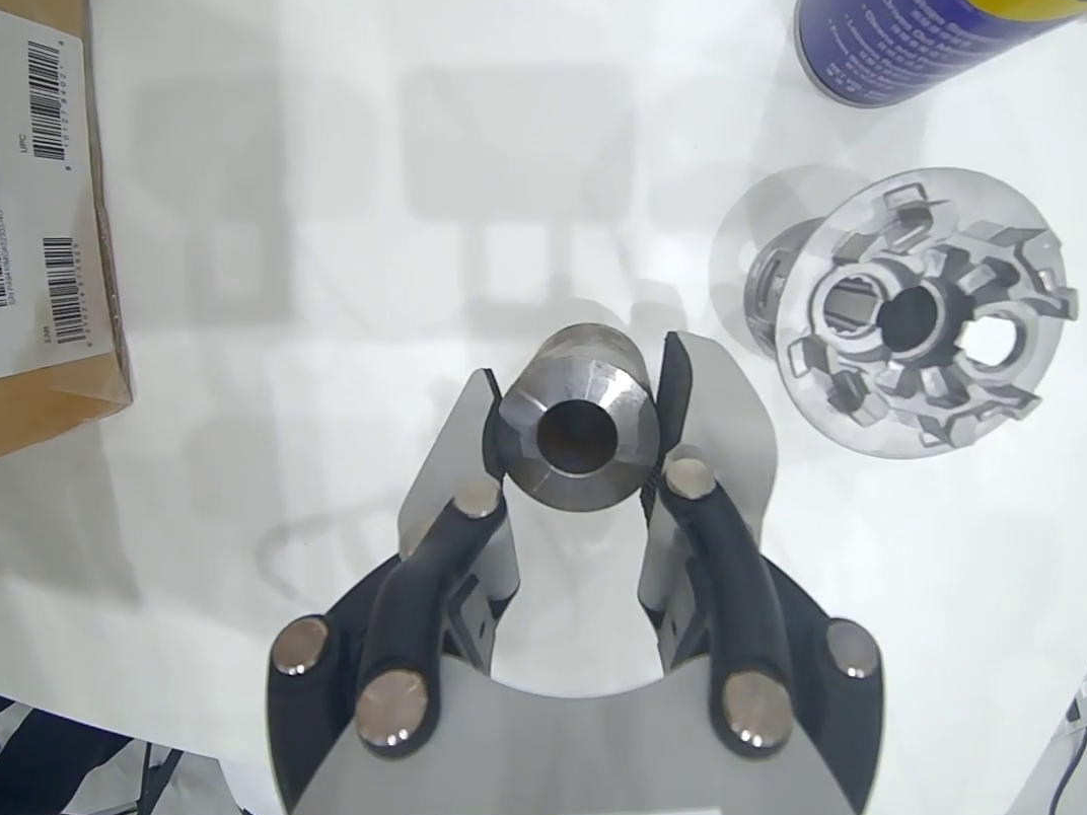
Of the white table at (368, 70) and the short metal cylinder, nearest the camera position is the short metal cylinder.
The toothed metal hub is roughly 5.6 cm across.
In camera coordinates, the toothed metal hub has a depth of 10.1 cm.
